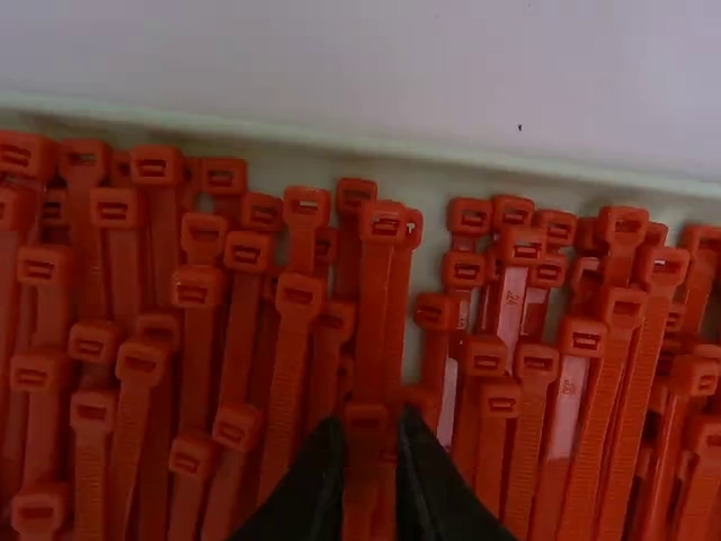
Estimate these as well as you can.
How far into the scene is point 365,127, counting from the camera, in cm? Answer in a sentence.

Point 365,127 lies at roughly 10.3 centimetres from the camera.

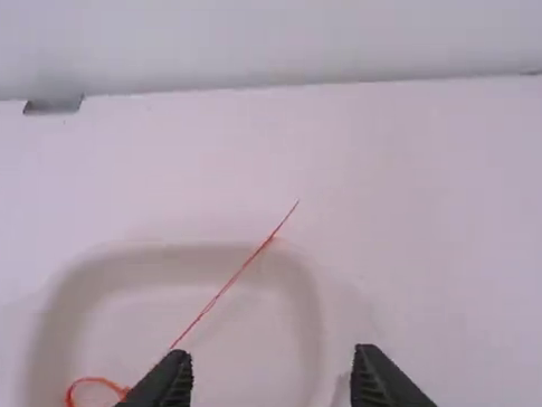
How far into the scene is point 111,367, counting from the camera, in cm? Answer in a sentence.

Point 111,367 lies at roughly 29.6 centimetres from the camera.

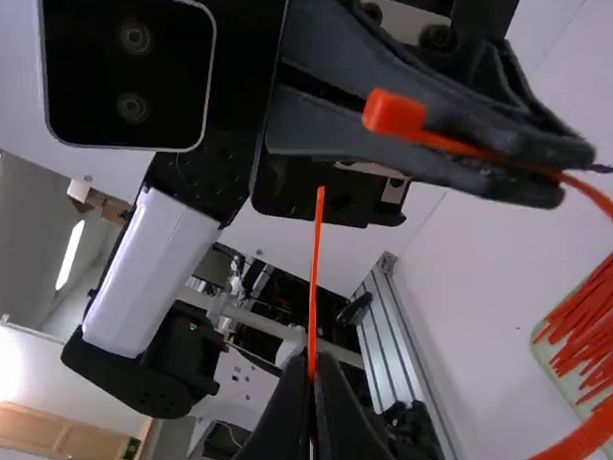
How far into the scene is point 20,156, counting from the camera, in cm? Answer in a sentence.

Point 20,156 lies at roughly 79.3 centimetres from the camera.

